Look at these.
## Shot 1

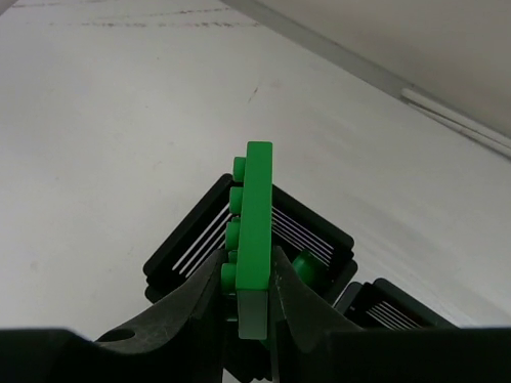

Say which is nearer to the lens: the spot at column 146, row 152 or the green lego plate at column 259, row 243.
green lego plate at column 259, row 243
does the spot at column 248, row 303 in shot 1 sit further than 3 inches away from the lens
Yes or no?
Yes.
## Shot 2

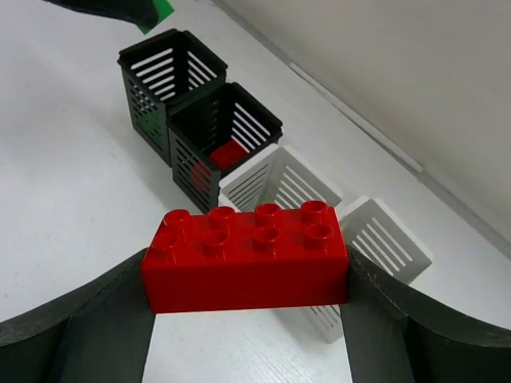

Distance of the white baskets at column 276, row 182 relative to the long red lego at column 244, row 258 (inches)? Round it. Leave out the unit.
11
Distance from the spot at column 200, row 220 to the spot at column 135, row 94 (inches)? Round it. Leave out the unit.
12
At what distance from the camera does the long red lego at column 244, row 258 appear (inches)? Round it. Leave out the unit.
5
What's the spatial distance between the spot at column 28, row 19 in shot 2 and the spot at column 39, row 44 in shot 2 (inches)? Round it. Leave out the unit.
2
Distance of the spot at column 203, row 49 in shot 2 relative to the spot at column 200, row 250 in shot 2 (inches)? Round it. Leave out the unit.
13
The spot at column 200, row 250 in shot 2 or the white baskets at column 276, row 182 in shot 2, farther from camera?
white baskets at column 276, row 182 in shot 2
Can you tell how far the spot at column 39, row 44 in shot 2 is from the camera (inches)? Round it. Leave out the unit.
21
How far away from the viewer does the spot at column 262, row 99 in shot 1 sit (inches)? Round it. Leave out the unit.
14
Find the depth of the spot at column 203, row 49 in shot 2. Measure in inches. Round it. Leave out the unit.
16
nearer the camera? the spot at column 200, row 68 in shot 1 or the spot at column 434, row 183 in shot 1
spot at column 434, row 183 in shot 1
